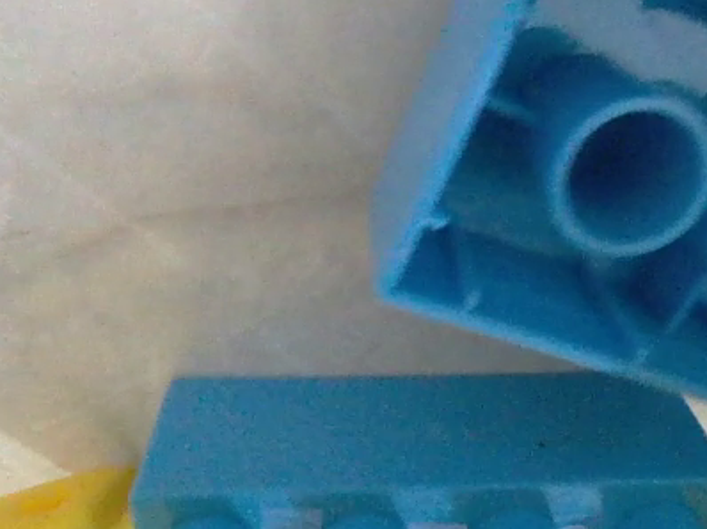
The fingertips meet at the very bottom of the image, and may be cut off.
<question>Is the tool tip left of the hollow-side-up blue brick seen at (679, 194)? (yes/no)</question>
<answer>yes</answer>
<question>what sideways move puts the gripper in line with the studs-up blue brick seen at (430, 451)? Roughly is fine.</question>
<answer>right 2 mm</answer>
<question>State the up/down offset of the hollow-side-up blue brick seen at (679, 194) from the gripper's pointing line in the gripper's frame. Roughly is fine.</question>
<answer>up 50 mm</answer>
